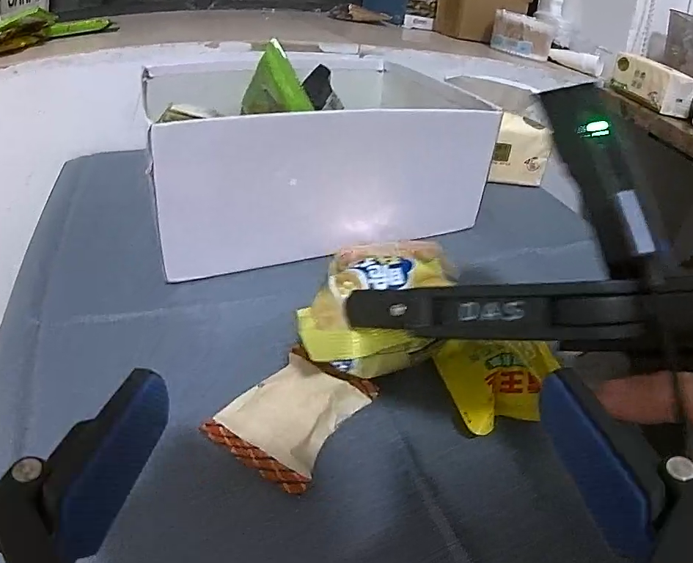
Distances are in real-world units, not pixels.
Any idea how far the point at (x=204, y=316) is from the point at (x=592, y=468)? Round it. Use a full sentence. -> The segment joining the point at (x=204, y=316) and the point at (x=592, y=468) has a length of 26 cm.
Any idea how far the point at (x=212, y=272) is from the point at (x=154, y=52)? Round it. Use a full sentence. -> The segment joining the point at (x=212, y=272) and the point at (x=154, y=52) has a length of 31 cm.
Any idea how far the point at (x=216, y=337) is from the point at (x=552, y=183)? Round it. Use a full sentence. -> The segment joining the point at (x=216, y=337) and the point at (x=552, y=183) has a length of 75 cm.
